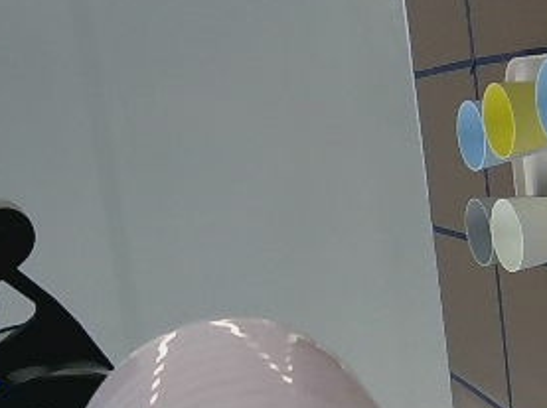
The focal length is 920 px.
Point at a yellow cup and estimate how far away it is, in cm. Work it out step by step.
Position in the image: (508, 105)
Endpoints: (503, 84), (522, 152)
Span in the image = √((522 - 503)² + (152 - 84)²) = 71 px
True span ≈ 6.9 cm
Distance from the camera = focal length × true span / span in the image = 920 × 6.9 / 71 = 89.4 cm
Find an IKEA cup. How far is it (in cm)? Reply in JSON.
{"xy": [540, 231], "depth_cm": 92.0}
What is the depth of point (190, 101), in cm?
217.1
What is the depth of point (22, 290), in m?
0.327
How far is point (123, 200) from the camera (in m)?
2.209
